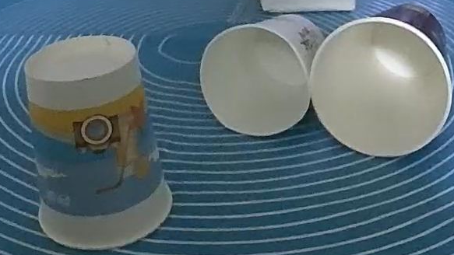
Prompt: What width must the gripper clear to close on the white paper cup at (263,78)? Tell me briefly.
Response: 66 mm wide.

Prompt: Let me check the distance from the blue-printed paper cup at (95,144) to the white paper cup at (263,78). Tell me briefly.
Response: Looks like 126 mm.

Prompt: When you look at this photo, can you tell me which of the two, the white paper cup at (263,78) or the blue-printed paper cup at (95,144), is positioned farther away from the camera that took it? Answer in a sentence.
Response: I'd go with the white paper cup.

